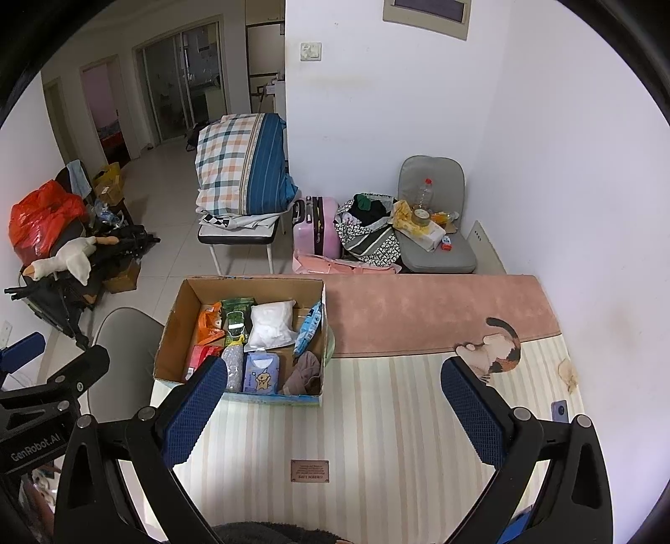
| the spot at 364,219 range from camera | 1266 mm. |
| camera range to the spot at 502,216 | 936 mm. |
| distance camera to the spot at 404,377 | 521 mm. |
| viewer distance to the spot at 230,264 | 1623 mm. |
| the spot at 314,291 / the spot at 528,227 distance | 849 mm. |
| depth at the spot at 314,291 | 570 mm. |
| the spot at 397,268 camera range | 1183 mm. |
